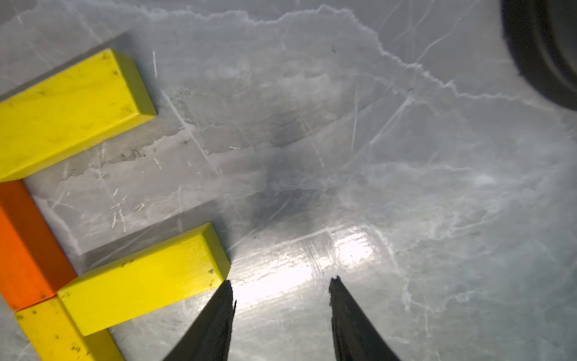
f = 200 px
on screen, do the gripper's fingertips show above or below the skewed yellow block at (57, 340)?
Above.
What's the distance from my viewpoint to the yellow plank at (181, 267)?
10.7 cm.
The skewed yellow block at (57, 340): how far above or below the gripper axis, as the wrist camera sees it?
4.4 cm down.
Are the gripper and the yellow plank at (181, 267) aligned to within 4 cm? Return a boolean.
False
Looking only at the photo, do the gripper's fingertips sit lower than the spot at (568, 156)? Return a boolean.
True.
